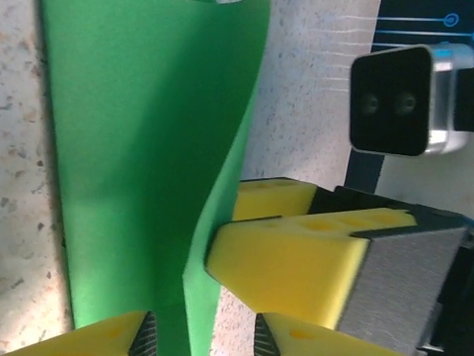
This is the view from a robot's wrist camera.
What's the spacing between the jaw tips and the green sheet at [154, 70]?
The distance separating the green sheet at [154, 70] from the fingertips is 7.1 centimetres.
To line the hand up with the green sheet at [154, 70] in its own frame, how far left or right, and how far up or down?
In the gripper frame, pointing the fingers straight at the green sheet at [154, 70] calls for a shift of 1.5 centimetres left and 5.3 centimetres up.
